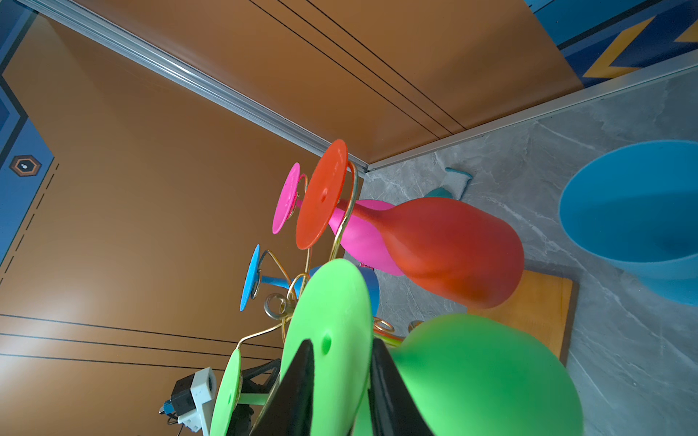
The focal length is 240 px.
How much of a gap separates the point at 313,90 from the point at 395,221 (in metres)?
0.509

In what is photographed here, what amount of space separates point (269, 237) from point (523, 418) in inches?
28.22

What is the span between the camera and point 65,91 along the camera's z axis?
0.565 m

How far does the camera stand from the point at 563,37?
328 millimetres

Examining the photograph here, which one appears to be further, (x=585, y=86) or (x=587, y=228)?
(x=585, y=86)

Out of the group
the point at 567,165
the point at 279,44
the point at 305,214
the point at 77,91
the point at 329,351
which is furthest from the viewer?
the point at 77,91

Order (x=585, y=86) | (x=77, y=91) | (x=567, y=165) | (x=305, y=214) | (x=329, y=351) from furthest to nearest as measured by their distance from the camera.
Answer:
(x=77, y=91) → (x=585, y=86) → (x=567, y=165) → (x=305, y=214) → (x=329, y=351)

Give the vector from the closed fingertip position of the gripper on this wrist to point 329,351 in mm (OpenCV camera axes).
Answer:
(-4, 5, 9)

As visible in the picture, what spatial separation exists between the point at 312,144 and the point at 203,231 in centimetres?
41.4

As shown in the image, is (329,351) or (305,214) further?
(305,214)

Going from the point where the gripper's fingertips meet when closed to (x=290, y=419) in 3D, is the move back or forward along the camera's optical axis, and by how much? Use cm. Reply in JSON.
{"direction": "back", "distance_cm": 3.5}

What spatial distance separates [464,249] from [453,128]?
1.557 feet

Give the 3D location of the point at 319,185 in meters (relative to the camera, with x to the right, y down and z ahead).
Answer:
(-0.016, -0.018, 0.188)

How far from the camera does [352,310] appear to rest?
0.101m

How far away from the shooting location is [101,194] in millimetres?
588

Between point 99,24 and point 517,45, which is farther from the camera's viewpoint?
point 99,24

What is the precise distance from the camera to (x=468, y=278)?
0.602ft

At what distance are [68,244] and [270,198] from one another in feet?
1.536

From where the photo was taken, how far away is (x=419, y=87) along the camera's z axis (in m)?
0.487

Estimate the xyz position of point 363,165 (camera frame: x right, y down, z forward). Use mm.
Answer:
(83, -157, 899)

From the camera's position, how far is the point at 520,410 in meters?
0.126

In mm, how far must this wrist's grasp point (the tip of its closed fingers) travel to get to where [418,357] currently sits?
69

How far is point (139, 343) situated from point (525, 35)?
3.203 ft

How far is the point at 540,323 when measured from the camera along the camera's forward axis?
0.302 metres

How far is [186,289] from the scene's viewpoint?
2.175 feet

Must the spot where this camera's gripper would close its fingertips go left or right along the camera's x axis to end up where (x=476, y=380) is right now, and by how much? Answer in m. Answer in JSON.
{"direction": "right", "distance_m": 0.073}

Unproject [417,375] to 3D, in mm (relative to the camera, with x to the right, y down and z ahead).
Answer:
(42, 84, 132)
